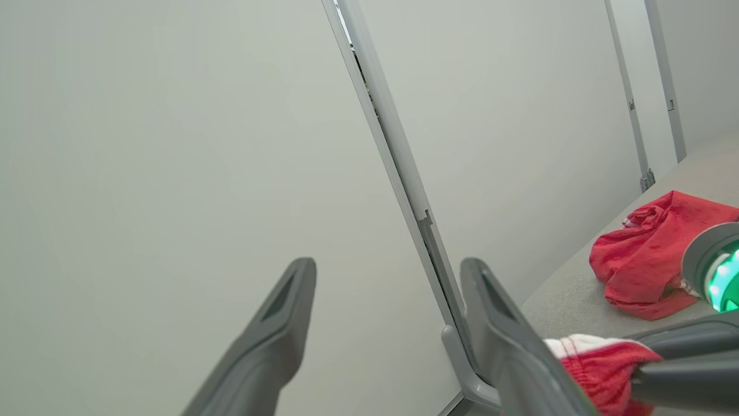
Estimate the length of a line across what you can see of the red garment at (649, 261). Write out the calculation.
True size ≈ 16.2 cm
Edges: (623, 310), (687, 194)
Apparent size = sqrt((687 - 623)^2 + (310 - 194)^2) = 132 px
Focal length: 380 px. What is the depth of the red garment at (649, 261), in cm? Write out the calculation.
Depth = focal length * true size / apparent size = 380 * 16.2 / 132 = 46.6 cm
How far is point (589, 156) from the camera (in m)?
1.21
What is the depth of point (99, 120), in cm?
48.7
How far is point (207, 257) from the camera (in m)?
0.57
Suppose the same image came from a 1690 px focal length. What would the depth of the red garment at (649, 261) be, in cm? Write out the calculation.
Depth = focal length * true size / apparent size = 1690 * 16.2 / 132 = 207.4 cm
